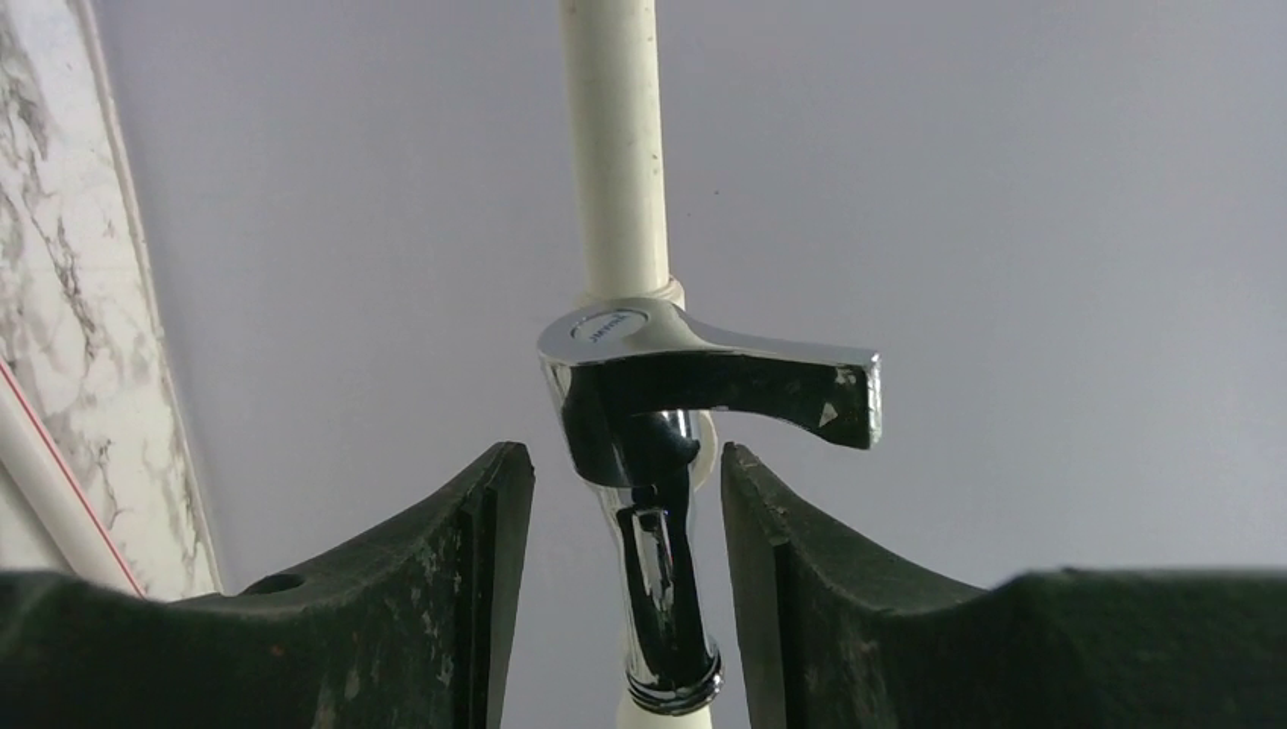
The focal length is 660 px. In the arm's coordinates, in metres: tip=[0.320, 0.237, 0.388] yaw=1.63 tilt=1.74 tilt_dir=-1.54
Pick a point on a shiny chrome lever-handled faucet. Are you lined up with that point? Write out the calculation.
Shiny chrome lever-handled faucet: at (653, 456)
Where the gripper would land, going straight down: left of the image
Error right in the image ≈ 0.015 m
Error up in the image ≈ -0.021 m
Image right, in the arm's axes = (cos(yaw), sin(yaw)) = (cos(1.63), sin(1.63)) = (-0.059, 0.998)
Image up, in the arm's axes = (-sin(yaw), cos(yaw)) = (-0.998, -0.059)
Move = error right * image right + error up * image up = 0.015 * (-0.059, 0.998) + (-0.021) * (-0.998, -0.059) = (0.020, 0.016) m
Goal = tip + move = (0.320, 0.237) + (0.020, 0.016) = (0.340, 0.253) m
Length of the move = sqrt(0.020^2 + 0.016^2) = 0.026 m
Lined up (within 0.02 m)? 0.026 >= 0.02, so no
